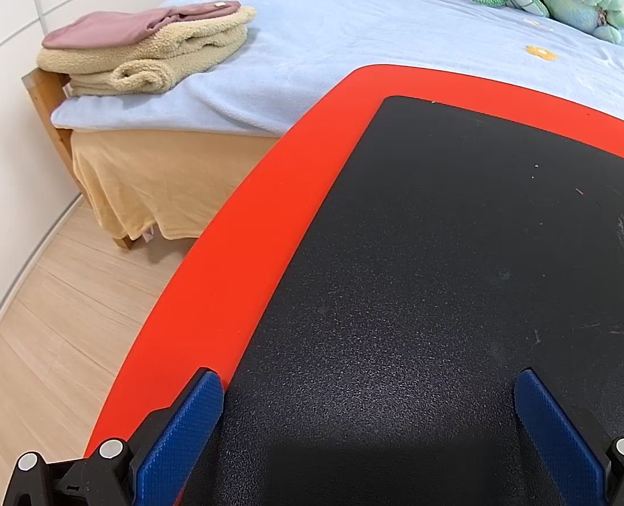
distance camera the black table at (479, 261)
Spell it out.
thirteen centimetres
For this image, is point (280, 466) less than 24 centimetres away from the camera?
yes
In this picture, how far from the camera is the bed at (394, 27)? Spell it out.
fifty-six centimetres
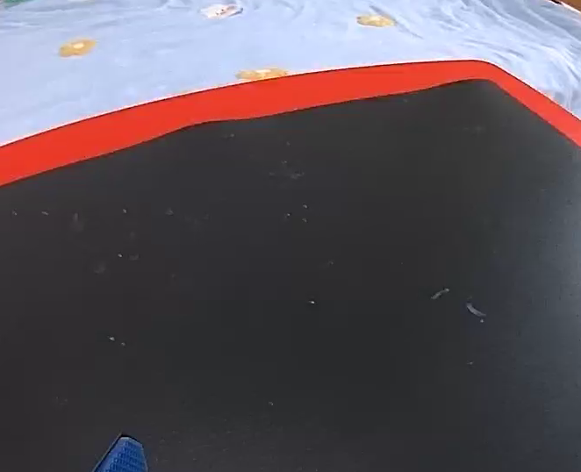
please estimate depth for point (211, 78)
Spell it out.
seventy-two centimetres
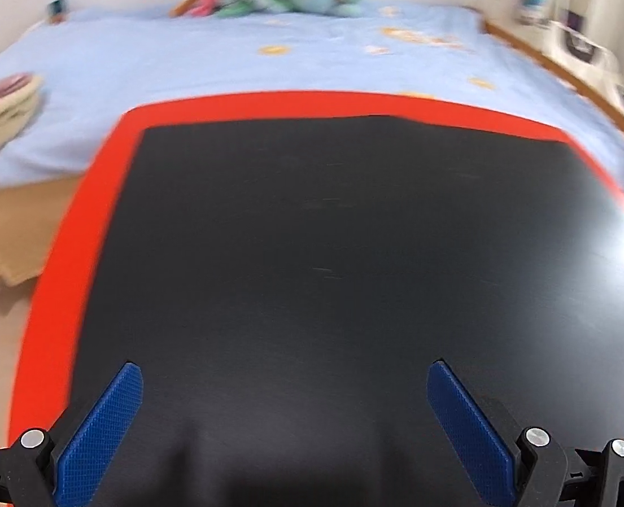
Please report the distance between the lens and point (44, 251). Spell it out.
fifty-two centimetres
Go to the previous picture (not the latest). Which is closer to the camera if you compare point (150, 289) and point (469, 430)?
point (469, 430)
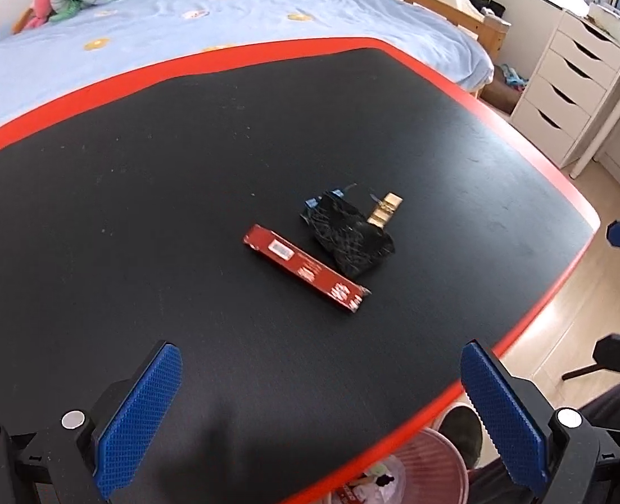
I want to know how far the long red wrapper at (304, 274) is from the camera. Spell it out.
twenty-three centimetres
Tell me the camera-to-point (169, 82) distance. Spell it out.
thirty-eight centimetres
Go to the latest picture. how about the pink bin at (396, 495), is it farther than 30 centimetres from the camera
yes
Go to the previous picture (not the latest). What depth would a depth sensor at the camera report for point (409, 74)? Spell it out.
sixty-eight centimetres
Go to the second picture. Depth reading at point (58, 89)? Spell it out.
seventy-two centimetres
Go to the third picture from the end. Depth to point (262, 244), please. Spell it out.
thirty-eight centimetres
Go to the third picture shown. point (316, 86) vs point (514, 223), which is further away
point (316, 86)
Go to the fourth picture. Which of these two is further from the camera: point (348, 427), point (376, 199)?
point (376, 199)
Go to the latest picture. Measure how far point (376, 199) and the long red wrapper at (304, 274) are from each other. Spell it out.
eleven centimetres
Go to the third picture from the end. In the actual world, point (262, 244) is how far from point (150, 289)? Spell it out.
eight centimetres
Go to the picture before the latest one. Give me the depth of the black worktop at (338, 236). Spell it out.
twenty-five centimetres
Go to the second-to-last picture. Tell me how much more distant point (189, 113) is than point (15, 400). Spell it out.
twenty-two centimetres
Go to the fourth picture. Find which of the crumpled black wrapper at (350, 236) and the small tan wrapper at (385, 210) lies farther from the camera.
the small tan wrapper
